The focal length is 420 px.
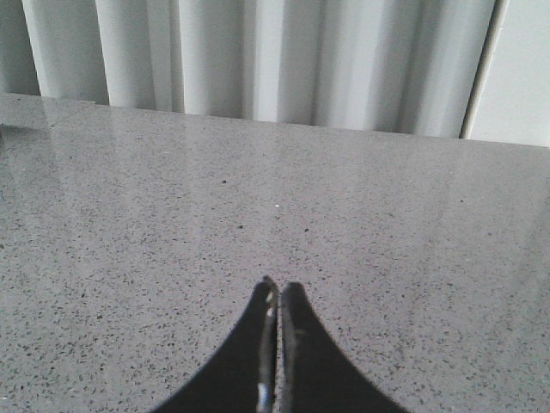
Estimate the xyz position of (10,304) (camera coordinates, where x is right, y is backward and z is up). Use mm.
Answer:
(-180, -286, -72)

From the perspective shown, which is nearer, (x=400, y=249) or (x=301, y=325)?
(x=301, y=325)

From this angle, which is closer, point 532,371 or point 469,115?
point 532,371

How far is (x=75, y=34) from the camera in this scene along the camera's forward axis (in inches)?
25.56

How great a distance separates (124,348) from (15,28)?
0.620 meters

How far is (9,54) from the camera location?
0.680 metres

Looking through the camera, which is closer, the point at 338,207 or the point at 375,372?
the point at 375,372

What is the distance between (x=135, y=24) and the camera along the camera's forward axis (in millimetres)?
635

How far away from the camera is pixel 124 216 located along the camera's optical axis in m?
0.388

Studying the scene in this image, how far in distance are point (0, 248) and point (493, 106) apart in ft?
1.955

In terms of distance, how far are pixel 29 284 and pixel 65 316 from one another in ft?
0.157

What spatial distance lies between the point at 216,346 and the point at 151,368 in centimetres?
3.9

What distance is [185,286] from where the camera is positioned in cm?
30.9

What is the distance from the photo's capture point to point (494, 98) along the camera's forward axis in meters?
0.578

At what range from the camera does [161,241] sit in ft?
1.171

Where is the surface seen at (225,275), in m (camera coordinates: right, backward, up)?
(-0.040, -0.322, -0.060)

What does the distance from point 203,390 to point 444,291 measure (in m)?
0.290

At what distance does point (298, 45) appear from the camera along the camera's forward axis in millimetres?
598

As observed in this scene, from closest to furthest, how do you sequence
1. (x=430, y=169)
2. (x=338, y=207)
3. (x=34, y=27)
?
(x=338, y=207) < (x=430, y=169) < (x=34, y=27)

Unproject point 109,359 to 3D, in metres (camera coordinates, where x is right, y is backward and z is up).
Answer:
(-0.100, -0.251, -0.096)

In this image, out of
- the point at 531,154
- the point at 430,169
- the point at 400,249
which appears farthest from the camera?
the point at 531,154

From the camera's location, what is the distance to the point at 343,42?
59.3 cm

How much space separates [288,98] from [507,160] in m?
0.311
